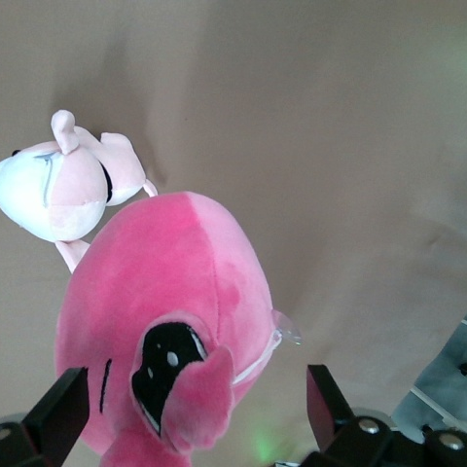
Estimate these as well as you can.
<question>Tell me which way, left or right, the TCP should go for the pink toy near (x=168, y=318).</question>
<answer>left</answer>
